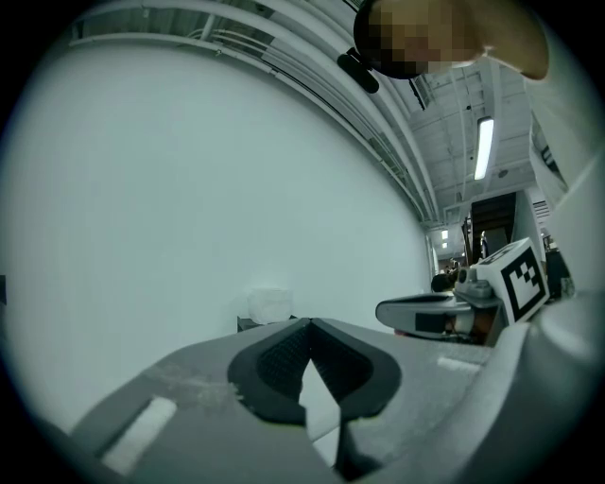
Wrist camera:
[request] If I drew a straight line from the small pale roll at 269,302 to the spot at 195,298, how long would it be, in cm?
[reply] 21.1 cm.
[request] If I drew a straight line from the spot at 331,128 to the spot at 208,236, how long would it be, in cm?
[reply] 118.4 cm.
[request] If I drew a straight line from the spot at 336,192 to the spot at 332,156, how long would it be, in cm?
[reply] 28.9 cm.
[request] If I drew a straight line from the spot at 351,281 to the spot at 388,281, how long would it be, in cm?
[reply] 57.1 cm.
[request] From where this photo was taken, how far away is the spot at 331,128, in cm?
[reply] 94.8 cm.
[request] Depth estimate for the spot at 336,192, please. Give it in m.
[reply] 0.797 m.
